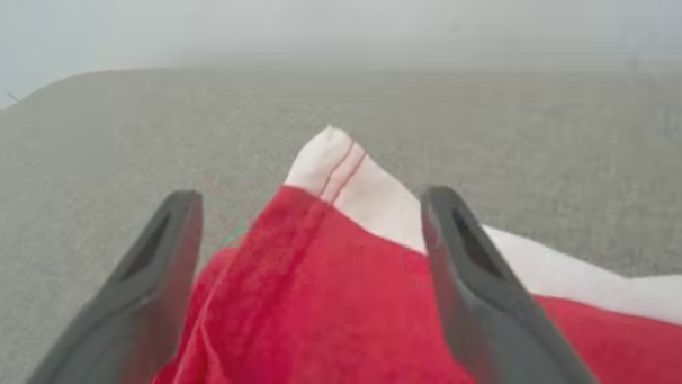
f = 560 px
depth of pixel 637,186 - 0.218 meters
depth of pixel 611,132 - 0.246 meters
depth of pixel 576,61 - 0.454 meters
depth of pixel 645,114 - 0.248 meters
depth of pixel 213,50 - 0.639 meters
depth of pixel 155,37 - 0.671 meters
